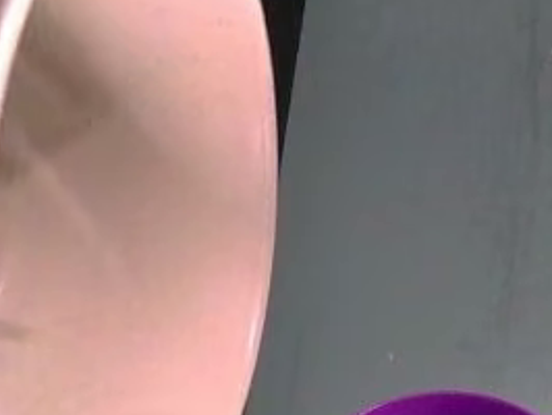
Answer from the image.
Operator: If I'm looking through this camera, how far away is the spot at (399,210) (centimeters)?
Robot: 78.3 cm
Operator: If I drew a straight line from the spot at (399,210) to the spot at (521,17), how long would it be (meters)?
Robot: 0.240 m
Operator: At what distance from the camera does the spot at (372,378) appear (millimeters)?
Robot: 740 mm
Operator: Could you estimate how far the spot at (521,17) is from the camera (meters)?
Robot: 0.815 m
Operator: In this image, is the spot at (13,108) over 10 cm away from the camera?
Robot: yes
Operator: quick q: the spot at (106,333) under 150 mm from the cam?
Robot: no
